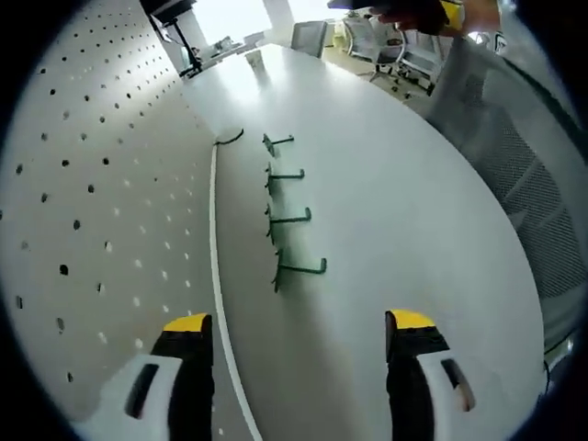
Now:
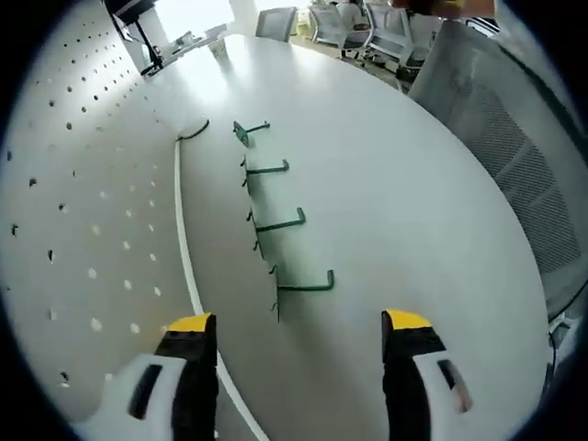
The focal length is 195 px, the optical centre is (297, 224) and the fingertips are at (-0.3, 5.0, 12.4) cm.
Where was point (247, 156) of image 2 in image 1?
[272, 164]
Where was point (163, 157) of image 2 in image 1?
[202, 158]
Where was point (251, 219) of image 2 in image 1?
[268, 213]
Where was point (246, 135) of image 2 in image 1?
[272, 146]
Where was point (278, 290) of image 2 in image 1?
[279, 268]
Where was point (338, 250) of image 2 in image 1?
[337, 245]
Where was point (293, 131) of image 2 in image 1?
[313, 146]
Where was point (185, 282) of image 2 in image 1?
[210, 273]
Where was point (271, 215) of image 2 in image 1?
[285, 212]
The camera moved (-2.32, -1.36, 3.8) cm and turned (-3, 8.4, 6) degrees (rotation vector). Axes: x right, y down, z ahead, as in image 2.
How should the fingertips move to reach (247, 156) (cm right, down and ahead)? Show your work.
In image 1: (272, 164)
Lens distortion: too large to triangulate
Depth: about 20.2 cm
Right of the camera: about -5.5 cm
Down from the camera: about -7.5 cm
From the fingertips = (right, down, depth) - fingertips = (-5.5, -7.5, 20.2) - (-0.3, 5.0, 12.4) = (-5.2, -12.5, 7.8) cm
Between the fingers? no
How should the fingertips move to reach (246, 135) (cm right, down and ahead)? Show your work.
In image 1: (272, 146)
Lens distortion: too large to triangulate
Depth: about 20.1 cm
Right of the camera: about -5.8 cm
Down from the camera: about -10.2 cm
From the fingertips = (right, down, depth) - fingertips = (-5.8, -10.2, 20.1) - (-0.3, 5.0, 12.4) = (-5.5, -15.2, 7.7) cm
Between the fingers? no
